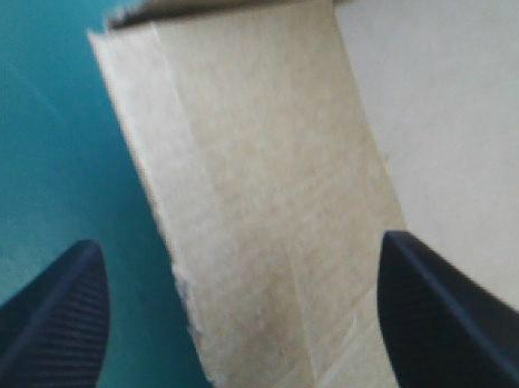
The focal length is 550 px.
How much approach distance remains between the fingertips and the box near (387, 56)? Answer in a sentence.
In the gripper's forward direction, the gap from the tips to the box measures 133 mm.
I want to point straight at the box. In my camera view, up or down? Answer in a sentence.
Going by the hand-eye camera, the hand must shift toward the box up.
Is the box left or right of the gripper, and by how much? Answer in a sentence.
To be in line with the box, the fingertips should slide 64 mm to the right.
